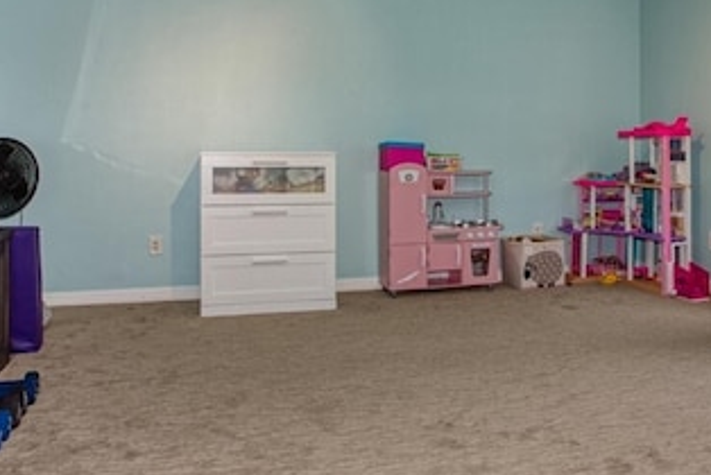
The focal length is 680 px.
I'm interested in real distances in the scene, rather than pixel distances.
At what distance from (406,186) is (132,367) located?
1.97 metres

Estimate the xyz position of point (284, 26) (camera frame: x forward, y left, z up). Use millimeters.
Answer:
(4607, 475, 1454)

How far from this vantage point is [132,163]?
459cm

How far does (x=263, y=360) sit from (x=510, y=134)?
262cm

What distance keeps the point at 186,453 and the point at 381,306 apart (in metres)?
2.08

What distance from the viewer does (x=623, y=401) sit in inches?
104

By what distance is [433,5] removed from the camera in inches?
188

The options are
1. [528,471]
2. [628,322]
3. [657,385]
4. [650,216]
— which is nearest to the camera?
[528,471]

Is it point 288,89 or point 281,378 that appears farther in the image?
point 288,89

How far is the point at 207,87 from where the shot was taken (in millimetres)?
4587

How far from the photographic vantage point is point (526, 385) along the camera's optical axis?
2.88 metres

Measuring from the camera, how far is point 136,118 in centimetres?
456

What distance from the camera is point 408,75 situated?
4.80 m

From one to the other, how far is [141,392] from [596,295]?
2877mm

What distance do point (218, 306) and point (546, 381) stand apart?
2.11 m

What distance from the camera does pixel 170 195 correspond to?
15.2 ft

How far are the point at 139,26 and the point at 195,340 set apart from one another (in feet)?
6.88

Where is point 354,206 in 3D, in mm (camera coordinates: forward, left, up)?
(4828, -12, 229)

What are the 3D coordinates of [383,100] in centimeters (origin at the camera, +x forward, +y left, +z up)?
(479, -21, 99)

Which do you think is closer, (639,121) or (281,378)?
(281,378)

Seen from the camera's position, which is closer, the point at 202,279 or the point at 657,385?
the point at 657,385

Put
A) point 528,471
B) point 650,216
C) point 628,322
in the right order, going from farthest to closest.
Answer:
point 650,216, point 628,322, point 528,471

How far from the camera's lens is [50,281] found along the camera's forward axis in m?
4.62
